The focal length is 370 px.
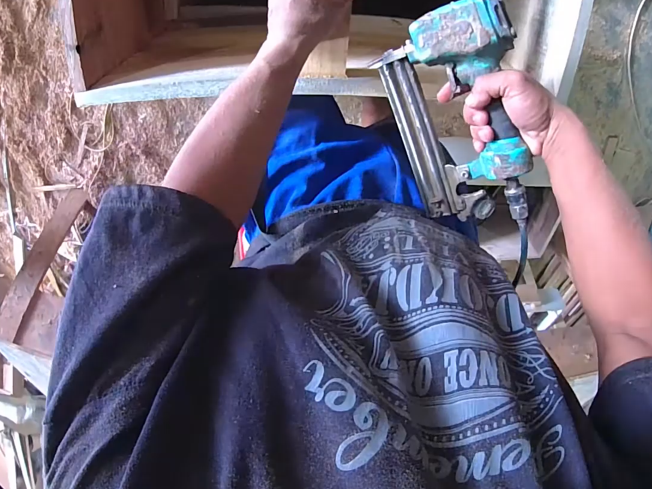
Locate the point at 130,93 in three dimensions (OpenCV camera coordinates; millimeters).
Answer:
(-264, -190, 407)

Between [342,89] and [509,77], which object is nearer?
[509,77]

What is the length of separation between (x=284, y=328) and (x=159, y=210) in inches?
5.19

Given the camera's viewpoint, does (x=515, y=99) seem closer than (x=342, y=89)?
Yes

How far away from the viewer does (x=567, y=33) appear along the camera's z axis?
14.04 inches

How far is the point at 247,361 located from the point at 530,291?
1249 millimetres

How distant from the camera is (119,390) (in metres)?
0.172

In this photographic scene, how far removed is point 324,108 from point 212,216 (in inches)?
13.35

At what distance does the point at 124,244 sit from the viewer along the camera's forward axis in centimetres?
24.2

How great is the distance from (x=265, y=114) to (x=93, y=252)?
192mm

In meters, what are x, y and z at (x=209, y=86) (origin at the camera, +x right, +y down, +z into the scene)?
(-0.148, -0.191, 0.409)

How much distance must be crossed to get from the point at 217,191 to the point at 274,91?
10.8 centimetres

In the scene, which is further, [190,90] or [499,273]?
[190,90]

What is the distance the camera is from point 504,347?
24.7 centimetres

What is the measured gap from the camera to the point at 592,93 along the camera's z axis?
1102mm

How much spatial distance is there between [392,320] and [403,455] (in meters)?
0.124

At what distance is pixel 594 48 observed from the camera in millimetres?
940

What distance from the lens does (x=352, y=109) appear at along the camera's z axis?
116.7cm

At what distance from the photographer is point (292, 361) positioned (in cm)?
21.5

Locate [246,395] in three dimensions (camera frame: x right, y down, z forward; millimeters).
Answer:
(-45, 85, 191)

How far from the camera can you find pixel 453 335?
0.236m
